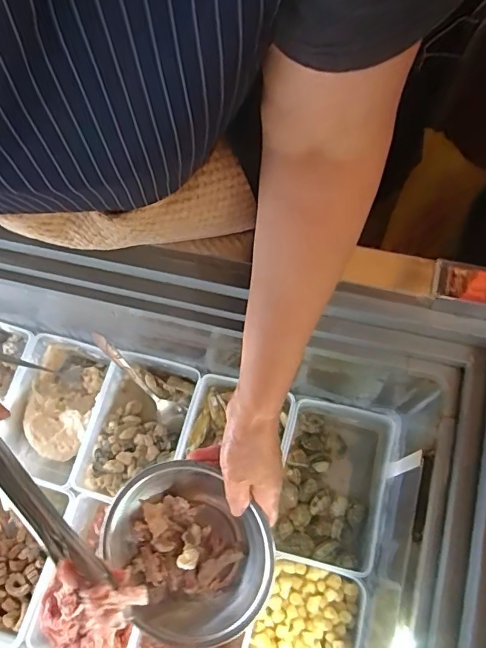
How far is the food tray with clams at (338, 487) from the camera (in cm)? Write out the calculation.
Edge pixels: (344, 405), (320, 562)
Physical span: about 19.4 cm
Span in pixels = sqrt((344 - 320)^2 + (562 - 405)^2) = 159 px
Focal length: about 480 px
Depth = focal length * physical span / span in pixels = 480 * 19.4 / 159 = 58.6 cm
